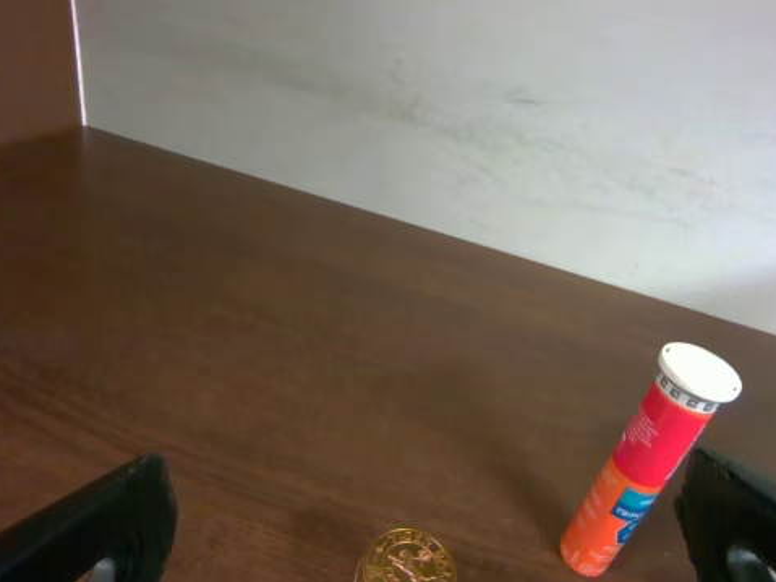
To centre the white cap near (699, 372) in a zoomed-in view, which direction should the image itself be dragged, right or left?
Answer:
Left.
Treating the picture as a map oriented with south at the top, which is further south: the gold lid or the white cap near (699, 372)?
Answer:
The white cap.
If this image were spun half a turn, would the gripper appear left of the white cap near (699, 372)?
Answer:
No.
Taking image rows numbered from the top, is the row of the white cap near (699, 372) minus the row of the gold lid negative or positive?
Answer:
Negative.
